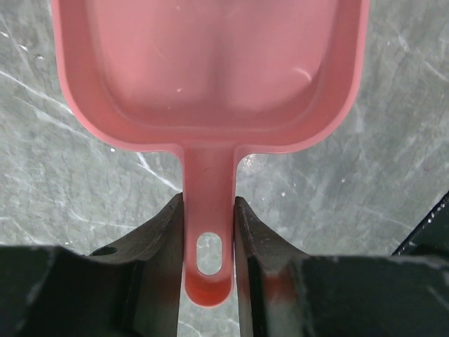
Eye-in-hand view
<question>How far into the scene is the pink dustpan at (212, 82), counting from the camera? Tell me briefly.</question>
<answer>Estimated at 15.3 centimetres.</answer>
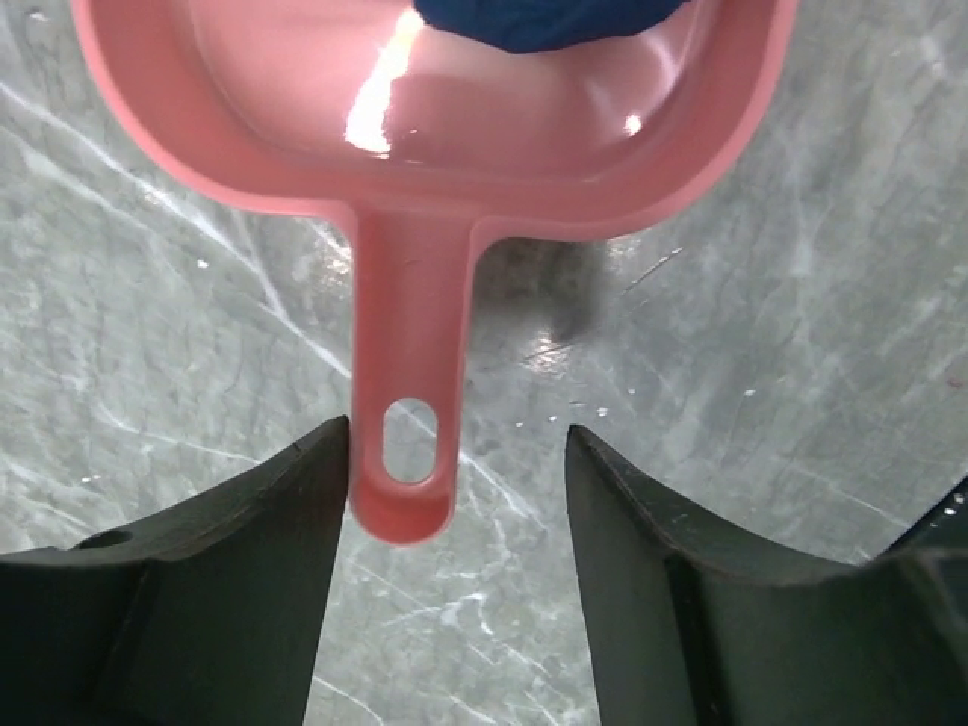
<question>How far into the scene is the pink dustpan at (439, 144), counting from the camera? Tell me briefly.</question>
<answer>Estimated at 15.2 centimetres.</answer>
